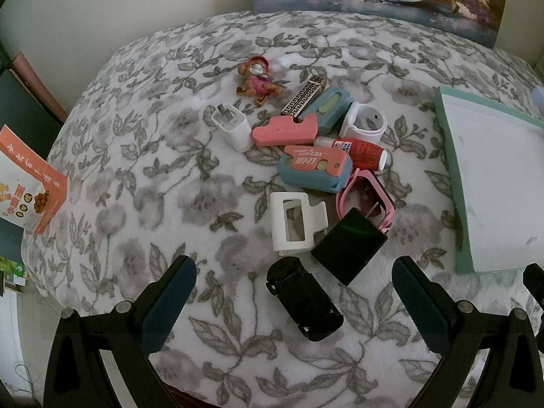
If a printer prints this photo starting from its bottom edge, which of the white charger plug or the black block at (349,251) gets printed first?
the black block

If y coordinates were measured upward from the bottom edge of the photo, which of the white cup or the black block at (349,251) would have the smaller y?
the black block

Which side of the white cup would I tap, left or right as seen in the image, to move it closer to the white charger plug?
right

Suppose you tipped the photo onto its side so its top edge faced right. Which of the red tube or the black clip at (303,303) would sit nearer the right edge?
the red tube

If the white charger plug were stacked directly on top of the black block at (349,251), which way would the white charger plug have to shift sideways in the image: right or left?
right

